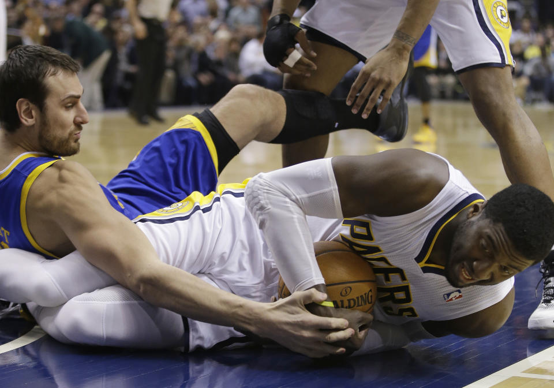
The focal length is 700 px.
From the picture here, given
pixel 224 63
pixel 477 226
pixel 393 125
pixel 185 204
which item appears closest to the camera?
pixel 477 226

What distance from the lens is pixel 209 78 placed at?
14.6m

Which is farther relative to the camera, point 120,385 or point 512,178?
point 512,178

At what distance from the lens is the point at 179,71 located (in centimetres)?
1423

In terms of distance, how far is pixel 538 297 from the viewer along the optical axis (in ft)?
9.96

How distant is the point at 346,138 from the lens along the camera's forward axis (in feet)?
30.4

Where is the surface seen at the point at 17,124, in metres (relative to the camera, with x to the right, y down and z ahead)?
(-0.95, -0.26, 2.56)

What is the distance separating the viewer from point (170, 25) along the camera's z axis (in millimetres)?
14281

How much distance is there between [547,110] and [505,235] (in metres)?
15.0

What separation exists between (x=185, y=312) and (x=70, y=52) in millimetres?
10508

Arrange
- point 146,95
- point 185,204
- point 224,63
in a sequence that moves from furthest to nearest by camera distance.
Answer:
point 224,63, point 146,95, point 185,204

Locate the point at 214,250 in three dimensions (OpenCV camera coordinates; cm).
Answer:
(-23, 21, 259)

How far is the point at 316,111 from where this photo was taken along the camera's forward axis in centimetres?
336

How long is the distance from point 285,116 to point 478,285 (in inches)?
56.2

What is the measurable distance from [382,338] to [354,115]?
1.37m

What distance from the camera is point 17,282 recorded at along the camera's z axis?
7.93 ft

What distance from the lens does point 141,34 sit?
9.82 meters

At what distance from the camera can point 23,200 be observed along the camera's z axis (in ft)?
8.01

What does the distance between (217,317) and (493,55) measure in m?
1.60

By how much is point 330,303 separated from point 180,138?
1277 millimetres

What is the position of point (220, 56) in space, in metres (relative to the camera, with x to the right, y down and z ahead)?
(-1.20, -2.92, 14.87)

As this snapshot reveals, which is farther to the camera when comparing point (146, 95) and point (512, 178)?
point (146, 95)
